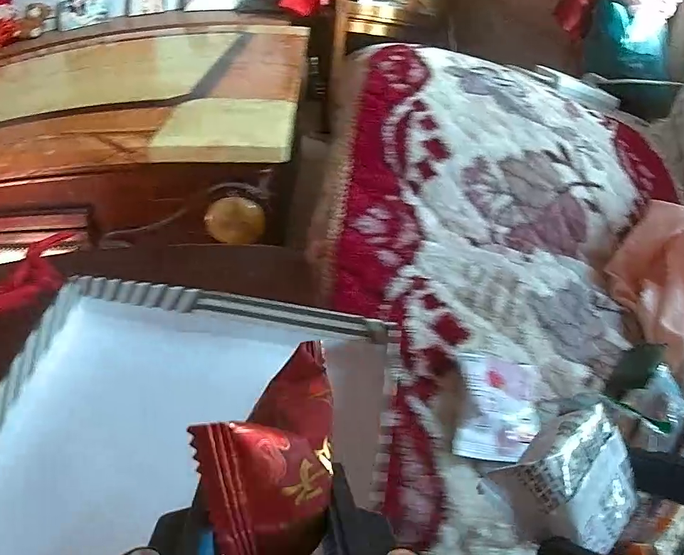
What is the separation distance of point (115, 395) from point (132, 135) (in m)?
0.378

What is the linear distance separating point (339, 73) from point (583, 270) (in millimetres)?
1136

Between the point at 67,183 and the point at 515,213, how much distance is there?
57.6cm

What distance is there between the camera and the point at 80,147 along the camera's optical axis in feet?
1.522

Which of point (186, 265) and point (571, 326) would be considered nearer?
point (186, 265)

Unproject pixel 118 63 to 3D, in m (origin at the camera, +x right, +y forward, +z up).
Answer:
(-0.450, 0.780, 0.492)

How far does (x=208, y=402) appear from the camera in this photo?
24.3cm

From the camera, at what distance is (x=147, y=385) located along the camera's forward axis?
0.245 metres

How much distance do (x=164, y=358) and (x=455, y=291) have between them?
24.2 centimetres

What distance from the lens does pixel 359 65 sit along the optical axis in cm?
59.9

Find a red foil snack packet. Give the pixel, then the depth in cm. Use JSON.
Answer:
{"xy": [277, 487], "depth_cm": 8.5}

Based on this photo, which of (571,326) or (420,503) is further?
(571,326)

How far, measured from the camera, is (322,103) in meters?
1.423

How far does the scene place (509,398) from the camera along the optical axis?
0.271 meters

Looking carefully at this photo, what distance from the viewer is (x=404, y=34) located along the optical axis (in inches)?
50.58

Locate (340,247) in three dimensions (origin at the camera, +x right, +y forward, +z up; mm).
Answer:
(-1, 414, 28)

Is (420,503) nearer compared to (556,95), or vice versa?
(420,503)

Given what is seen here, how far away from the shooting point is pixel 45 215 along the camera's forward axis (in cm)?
54.9

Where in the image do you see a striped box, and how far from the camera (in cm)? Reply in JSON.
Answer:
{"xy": [149, 302], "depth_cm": 27.4}
